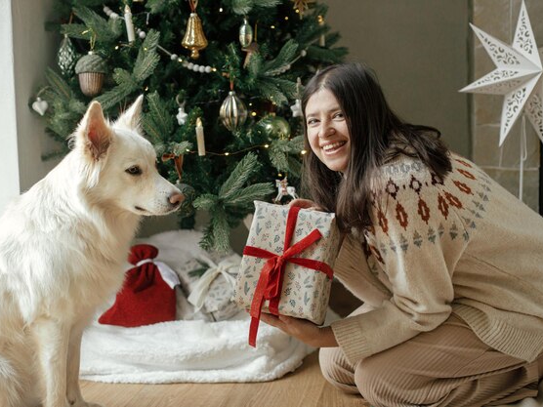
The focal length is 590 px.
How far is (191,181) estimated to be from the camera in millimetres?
2316

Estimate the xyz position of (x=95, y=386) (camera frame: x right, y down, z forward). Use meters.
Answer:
(-0.62, 0.64, 2.08)

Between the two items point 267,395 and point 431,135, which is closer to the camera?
point 431,135

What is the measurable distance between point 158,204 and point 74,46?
1222 millimetres

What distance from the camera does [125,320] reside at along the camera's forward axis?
7.56ft

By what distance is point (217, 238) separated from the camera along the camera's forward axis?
7.11 feet

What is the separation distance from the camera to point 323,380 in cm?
208

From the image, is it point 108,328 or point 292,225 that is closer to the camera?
point 292,225

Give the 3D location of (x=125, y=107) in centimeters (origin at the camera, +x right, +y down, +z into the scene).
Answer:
(-59, -39, 239)

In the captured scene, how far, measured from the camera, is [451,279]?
63.1 inches

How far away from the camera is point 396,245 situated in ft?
4.81

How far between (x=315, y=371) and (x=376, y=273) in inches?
21.8

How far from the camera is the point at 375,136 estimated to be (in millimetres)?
1547

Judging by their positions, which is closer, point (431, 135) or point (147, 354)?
point (431, 135)

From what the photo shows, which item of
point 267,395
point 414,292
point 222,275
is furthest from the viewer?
point 222,275

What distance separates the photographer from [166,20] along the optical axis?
2349 mm

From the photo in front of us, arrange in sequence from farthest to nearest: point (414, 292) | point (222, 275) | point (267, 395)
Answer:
1. point (222, 275)
2. point (267, 395)
3. point (414, 292)

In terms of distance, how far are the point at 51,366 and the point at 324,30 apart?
1713 mm

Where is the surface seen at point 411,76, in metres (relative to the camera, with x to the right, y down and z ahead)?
(0.80, -0.73, 3.36)

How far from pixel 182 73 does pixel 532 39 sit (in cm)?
139

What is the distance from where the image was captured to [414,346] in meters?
1.62

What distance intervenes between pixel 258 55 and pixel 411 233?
1.06 metres

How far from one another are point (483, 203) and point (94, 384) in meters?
1.46
